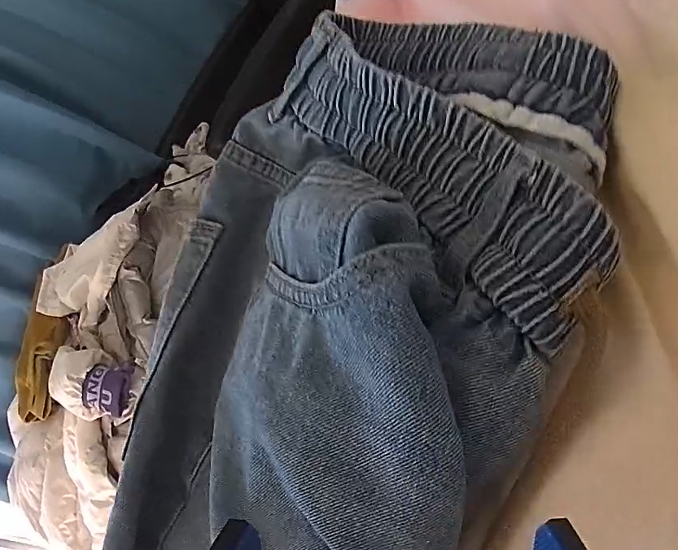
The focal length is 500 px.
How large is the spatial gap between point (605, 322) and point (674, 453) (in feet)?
0.17

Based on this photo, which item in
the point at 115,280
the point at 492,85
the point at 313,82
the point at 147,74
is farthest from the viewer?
the point at 147,74

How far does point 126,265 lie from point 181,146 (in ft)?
1.76

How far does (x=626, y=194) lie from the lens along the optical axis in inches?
6.40

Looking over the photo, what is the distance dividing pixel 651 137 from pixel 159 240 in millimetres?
865

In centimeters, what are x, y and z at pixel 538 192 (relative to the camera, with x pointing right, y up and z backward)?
(6.3, 2.9, -15.1)

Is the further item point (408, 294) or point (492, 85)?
point (492, 85)

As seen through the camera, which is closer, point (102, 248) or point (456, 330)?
point (456, 330)

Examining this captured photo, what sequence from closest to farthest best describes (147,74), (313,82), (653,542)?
(653,542) → (313,82) → (147,74)

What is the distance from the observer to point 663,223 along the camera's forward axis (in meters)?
0.15

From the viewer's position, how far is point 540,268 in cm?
14.4

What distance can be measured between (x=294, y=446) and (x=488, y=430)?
0.209 ft

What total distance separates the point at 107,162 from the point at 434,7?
45.66 inches

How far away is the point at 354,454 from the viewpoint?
14.6 cm

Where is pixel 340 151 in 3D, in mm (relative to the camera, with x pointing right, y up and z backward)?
(0, 55, -216)

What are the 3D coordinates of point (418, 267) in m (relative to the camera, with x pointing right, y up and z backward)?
(0.025, 0.003, -0.154)

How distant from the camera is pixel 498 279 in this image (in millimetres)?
150

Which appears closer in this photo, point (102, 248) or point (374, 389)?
point (374, 389)

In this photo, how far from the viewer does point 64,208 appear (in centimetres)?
119.9

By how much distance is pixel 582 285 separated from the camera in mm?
138

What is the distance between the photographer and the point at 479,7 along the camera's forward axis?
0.28 meters

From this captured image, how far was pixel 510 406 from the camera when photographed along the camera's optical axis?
142 millimetres

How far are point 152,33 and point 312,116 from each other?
51.24 inches
